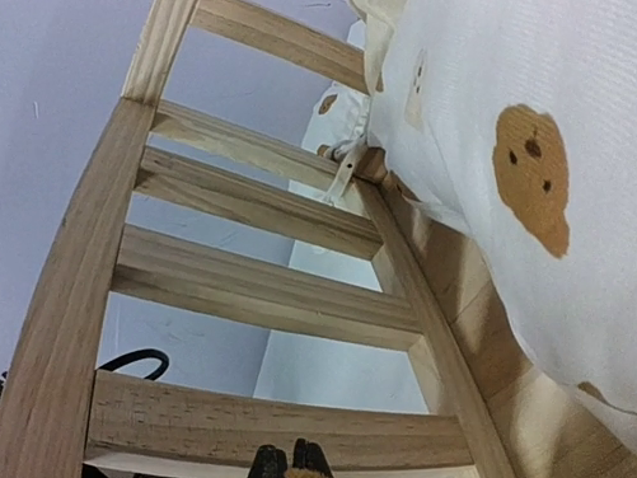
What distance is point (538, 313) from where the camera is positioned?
0.11 m

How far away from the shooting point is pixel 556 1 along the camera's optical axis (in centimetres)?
7.8

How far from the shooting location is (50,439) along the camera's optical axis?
0.282 ft

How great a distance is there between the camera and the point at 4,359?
533mm

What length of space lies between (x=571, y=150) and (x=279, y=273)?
129 mm

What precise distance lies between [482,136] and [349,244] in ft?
0.47

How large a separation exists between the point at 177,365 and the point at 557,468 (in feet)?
2.00

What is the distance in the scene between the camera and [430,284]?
0.810 ft

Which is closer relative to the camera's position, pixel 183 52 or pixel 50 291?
pixel 50 291

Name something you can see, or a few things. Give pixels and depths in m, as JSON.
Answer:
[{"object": "slats", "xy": [258, 293], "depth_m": 0.170}]

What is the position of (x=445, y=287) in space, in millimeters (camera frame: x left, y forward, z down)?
(-71, 235, 27)

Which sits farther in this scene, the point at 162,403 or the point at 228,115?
the point at 228,115

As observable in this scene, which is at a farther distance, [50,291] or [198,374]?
[198,374]

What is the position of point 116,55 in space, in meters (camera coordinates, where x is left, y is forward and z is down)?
(0.307, 0.581, -0.285)

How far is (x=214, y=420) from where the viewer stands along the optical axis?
0.12m

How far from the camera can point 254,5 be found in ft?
0.78

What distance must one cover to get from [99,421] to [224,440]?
0.115 feet

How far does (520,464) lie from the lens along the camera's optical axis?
0.16 metres
